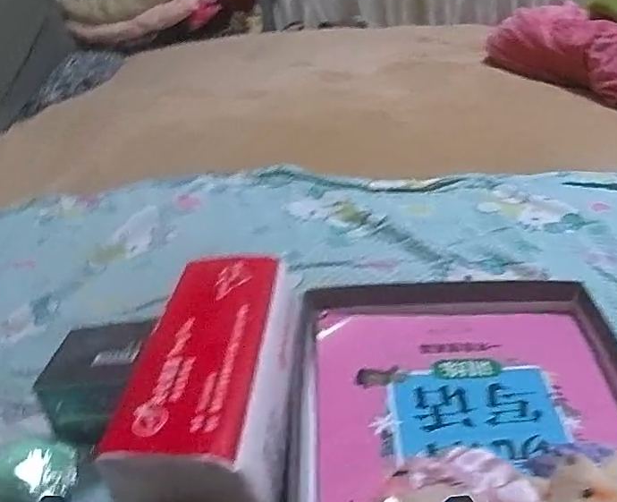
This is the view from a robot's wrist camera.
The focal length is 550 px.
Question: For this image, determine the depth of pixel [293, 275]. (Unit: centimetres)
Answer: About 50.1 cm

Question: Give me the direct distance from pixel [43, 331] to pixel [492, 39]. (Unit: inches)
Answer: About 44.2 in

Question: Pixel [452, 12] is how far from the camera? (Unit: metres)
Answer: About 2.731 m

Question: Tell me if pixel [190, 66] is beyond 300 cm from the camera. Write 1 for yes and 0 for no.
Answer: 0

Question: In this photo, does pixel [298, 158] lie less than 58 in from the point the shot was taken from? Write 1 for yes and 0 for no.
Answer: 1

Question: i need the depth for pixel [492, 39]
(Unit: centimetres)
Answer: About 116.7 cm

